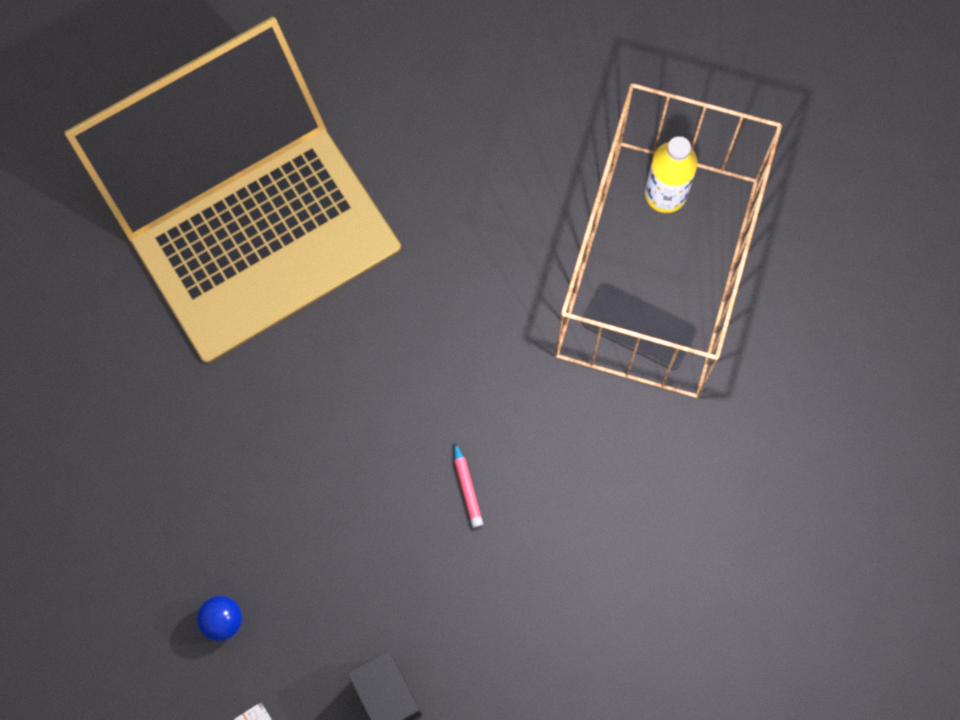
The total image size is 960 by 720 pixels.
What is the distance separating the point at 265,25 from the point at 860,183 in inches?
34.86

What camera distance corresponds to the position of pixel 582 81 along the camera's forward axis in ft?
7.667

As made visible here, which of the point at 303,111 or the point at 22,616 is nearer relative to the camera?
the point at 22,616

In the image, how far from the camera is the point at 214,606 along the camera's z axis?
6.777 feet

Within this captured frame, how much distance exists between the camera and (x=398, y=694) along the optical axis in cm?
199.6

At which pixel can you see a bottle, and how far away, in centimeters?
(671,175), 216.1 centimeters

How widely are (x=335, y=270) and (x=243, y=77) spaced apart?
29.9 centimetres

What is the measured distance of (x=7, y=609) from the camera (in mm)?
2122

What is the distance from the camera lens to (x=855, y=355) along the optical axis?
221.7cm

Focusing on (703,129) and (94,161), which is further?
(703,129)

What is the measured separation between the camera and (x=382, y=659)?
2009 millimetres

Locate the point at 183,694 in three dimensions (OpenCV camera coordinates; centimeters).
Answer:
(-39.5, 44.6, 209.0)

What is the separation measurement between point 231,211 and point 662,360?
65.6 cm

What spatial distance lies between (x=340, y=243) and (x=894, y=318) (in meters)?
0.799

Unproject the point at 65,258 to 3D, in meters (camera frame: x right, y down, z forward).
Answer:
(-0.598, -0.147, 2.262)

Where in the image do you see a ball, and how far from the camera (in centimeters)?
(219, 618), 205.9 centimeters

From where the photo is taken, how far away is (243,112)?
2.224m

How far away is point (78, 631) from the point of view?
2.113 metres
